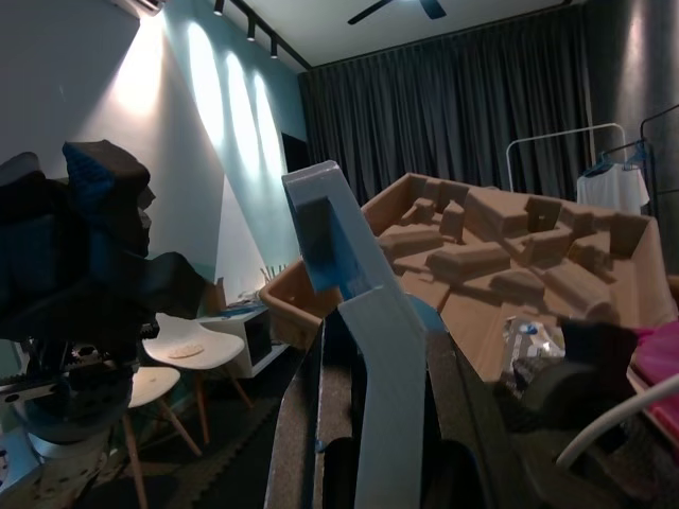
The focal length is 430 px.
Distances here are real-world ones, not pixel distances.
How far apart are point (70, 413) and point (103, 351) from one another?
0.05 metres

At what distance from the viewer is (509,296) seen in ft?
1.35

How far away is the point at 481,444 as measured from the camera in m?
0.06

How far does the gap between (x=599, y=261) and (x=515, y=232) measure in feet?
0.30

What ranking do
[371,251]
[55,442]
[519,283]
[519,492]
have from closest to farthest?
1. [519,492]
2. [371,251]
3. [55,442]
4. [519,283]

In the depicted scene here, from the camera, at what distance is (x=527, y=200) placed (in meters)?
0.49

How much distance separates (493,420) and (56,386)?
268 mm

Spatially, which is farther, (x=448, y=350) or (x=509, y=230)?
(x=509, y=230)

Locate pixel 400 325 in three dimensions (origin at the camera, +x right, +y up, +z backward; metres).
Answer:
(0.010, -0.013, -0.073)

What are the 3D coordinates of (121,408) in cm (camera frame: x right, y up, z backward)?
(-14.1, -10.2, -27.5)

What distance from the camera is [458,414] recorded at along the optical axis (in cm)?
6.6

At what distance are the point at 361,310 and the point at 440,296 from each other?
13.99 inches

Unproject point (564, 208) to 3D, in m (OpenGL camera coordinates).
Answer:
(0.257, 0.048, -0.487)

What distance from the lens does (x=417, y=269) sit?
46.0cm

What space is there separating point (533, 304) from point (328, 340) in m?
0.38

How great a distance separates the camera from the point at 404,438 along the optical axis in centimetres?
6.6

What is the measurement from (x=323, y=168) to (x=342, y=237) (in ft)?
0.07

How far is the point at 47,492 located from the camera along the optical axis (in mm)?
268

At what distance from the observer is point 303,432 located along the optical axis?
6.5 centimetres

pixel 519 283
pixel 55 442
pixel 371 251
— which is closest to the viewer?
pixel 371 251

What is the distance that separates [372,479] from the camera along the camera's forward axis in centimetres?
6.4

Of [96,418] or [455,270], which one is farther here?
[455,270]

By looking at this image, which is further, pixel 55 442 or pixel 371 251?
pixel 55 442
